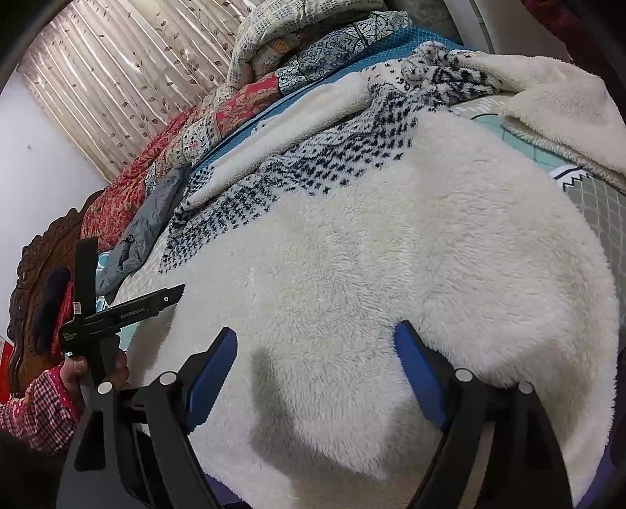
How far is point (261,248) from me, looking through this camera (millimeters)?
approximately 176 mm
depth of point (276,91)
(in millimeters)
approximately 555 mm
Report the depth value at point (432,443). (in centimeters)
approximately 6.5 cm
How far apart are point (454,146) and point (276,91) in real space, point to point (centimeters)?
approximately 66.3 cm
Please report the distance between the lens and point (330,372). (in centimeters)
approximately 10.0 cm
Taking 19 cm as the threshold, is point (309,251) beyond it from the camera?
no
